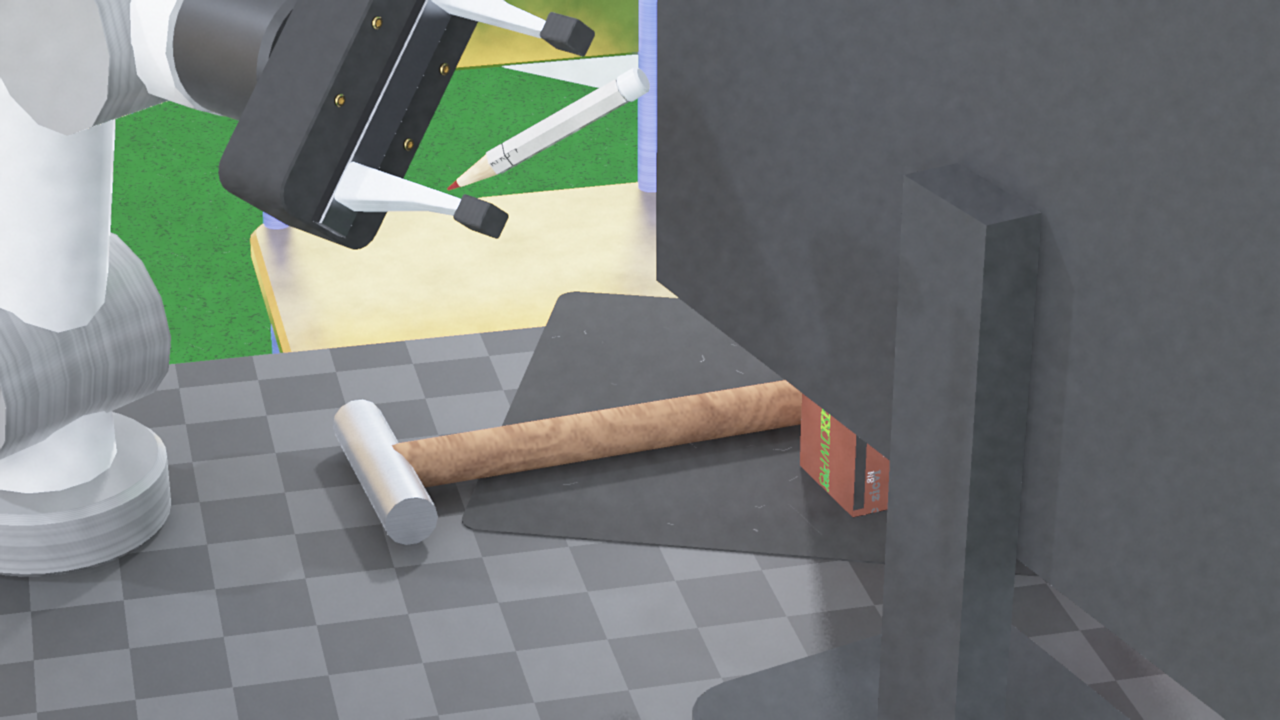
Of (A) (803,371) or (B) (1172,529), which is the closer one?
(B) (1172,529)

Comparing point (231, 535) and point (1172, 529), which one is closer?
point (1172, 529)

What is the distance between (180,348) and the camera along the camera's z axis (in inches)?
133.71

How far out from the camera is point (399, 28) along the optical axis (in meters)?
1.048

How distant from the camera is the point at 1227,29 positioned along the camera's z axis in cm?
87.1

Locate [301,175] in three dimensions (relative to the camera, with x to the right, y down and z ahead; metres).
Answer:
(-0.132, -0.072, 1.032)

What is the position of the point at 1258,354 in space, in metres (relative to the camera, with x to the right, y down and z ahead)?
(0.209, -0.002, 0.893)

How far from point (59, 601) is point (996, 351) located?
0.506 m

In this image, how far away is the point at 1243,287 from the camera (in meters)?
0.893

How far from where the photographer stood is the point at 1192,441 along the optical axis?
3.071ft

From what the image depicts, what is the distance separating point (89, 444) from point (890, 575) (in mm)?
428

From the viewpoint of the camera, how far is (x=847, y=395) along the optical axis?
1.147m

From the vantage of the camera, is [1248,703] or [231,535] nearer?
[1248,703]

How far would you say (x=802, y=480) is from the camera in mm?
1374

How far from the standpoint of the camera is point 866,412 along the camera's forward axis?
1136mm

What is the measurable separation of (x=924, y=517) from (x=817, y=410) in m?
0.298

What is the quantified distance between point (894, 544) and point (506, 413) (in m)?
0.402
